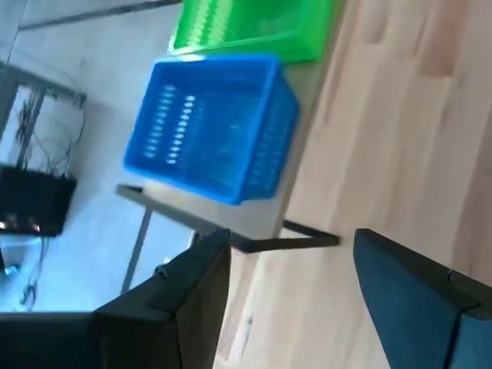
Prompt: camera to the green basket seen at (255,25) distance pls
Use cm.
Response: 34.5

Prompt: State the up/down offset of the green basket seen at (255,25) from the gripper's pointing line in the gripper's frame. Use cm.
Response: up by 9.7

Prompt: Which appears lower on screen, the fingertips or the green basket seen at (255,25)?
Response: the fingertips

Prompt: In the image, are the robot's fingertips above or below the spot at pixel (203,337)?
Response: above

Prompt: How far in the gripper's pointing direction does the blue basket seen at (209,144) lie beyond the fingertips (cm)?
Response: 23.0

